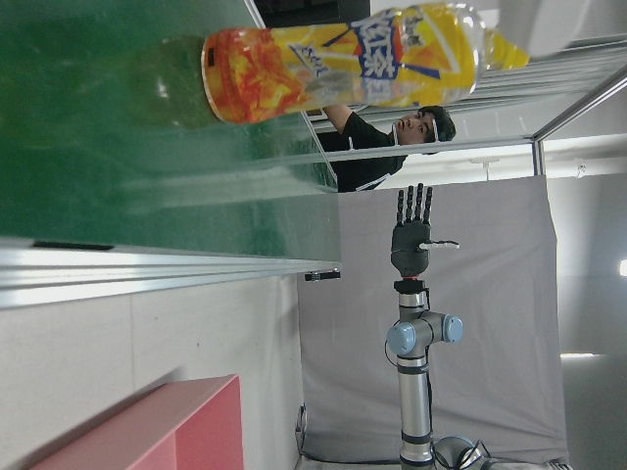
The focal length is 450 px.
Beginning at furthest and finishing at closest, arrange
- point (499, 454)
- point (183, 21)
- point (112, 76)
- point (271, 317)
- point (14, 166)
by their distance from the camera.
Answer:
point (499, 454), point (271, 317), point (183, 21), point (112, 76), point (14, 166)

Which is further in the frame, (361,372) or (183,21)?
(361,372)

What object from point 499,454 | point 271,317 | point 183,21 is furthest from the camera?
point 499,454

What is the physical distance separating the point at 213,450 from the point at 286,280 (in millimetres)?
915

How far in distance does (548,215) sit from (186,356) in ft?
4.665

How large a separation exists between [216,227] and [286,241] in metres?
0.279

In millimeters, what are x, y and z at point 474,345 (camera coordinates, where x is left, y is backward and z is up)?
(-575, -1627, -398)

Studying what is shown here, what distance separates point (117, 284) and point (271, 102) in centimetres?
18.7

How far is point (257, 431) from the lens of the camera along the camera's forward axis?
1089mm

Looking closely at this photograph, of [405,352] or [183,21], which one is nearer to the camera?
[183,21]

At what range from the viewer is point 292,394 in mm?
1522

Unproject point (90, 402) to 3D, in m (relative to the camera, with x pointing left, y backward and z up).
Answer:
(0.242, -0.486, -0.182)

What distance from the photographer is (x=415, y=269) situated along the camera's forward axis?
1.311 m

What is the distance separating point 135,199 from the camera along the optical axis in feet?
0.693

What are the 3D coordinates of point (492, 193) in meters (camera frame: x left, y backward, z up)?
(-0.661, -1.684, 0.154)

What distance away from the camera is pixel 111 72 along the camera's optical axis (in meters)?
0.196

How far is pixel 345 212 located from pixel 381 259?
22.8 cm

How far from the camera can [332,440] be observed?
5.471ft

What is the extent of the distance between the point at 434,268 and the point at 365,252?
26.1 centimetres

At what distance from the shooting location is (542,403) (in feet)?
5.175

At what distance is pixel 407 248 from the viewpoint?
131.4cm

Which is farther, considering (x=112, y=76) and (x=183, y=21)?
(x=183, y=21)

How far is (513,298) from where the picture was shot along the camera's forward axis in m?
1.626
